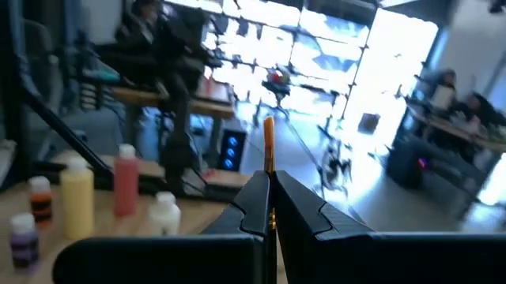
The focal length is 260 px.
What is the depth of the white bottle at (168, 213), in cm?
40.3
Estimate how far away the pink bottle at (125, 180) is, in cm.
54.3
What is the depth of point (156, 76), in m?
0.422
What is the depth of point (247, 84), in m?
4.470
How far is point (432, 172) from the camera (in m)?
3.066
